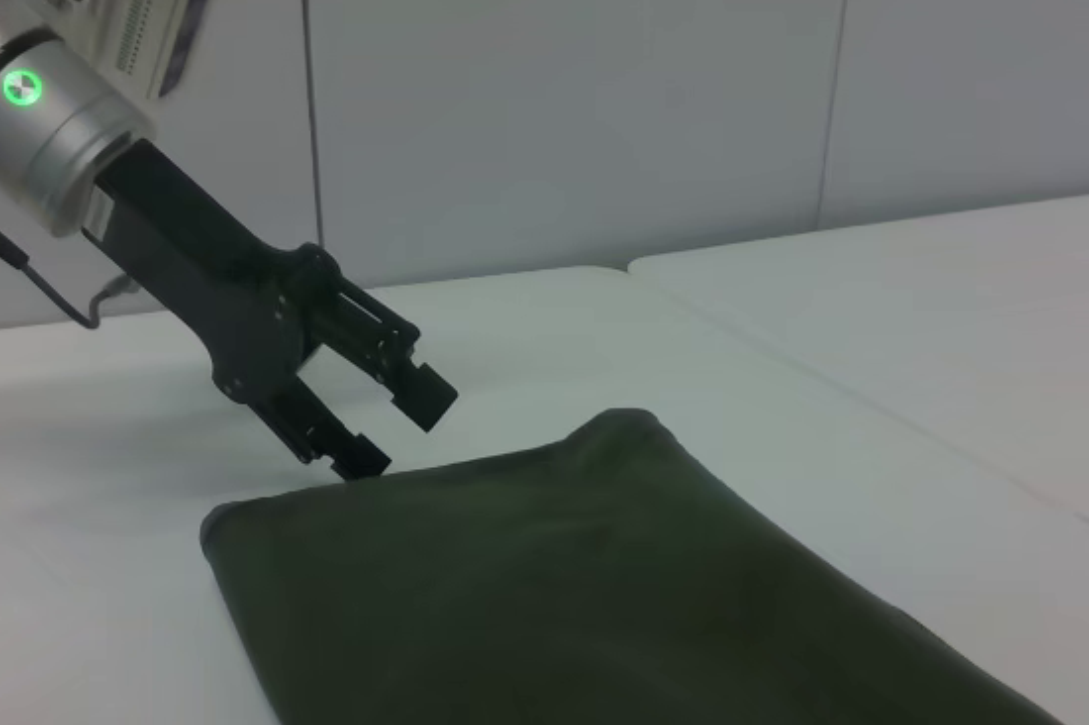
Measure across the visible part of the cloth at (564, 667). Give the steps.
Real size ≈ 23.8 cm
Opposite edges: (254, 667), (973, 667)
Size in the image = 973 − 254 = 719 px
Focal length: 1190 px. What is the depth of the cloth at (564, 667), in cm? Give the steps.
Depth = focal length × real size ÷ size in the image = 1190 × 23.8 ÷ 719 = 39.4 cm
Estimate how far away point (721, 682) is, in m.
0.39
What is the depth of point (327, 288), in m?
0.47
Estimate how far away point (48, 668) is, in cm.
40.6
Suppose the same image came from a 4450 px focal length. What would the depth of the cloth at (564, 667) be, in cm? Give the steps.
Depth = focal length × real size ÷ size in the image = 4450 × 23.8 ÷ 719 = 147.3 cm
